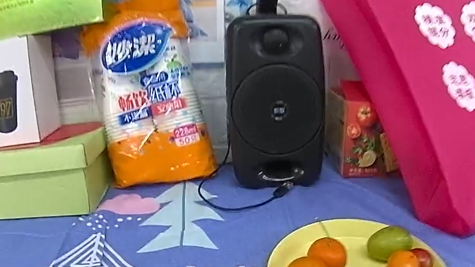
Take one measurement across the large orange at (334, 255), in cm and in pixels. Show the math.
Actual span ≈ 3.6 cm
Edge pixels: (314, 242), (345, 263)
Apparent span = √((345 - 314)² + (263 - 242)²) = 37 px
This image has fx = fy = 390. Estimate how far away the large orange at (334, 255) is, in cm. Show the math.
Distance = focal length · actual span / apparent span = 390 · 3.6 / 37 = 37.9 cm
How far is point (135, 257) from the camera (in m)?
0.400
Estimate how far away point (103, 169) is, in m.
0.517
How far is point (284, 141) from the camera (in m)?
0.496
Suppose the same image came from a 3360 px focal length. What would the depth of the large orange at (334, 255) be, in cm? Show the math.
Distance = focal length · actual span / apparent span = 3360 · 3.6 / 37 = 326.9 cm
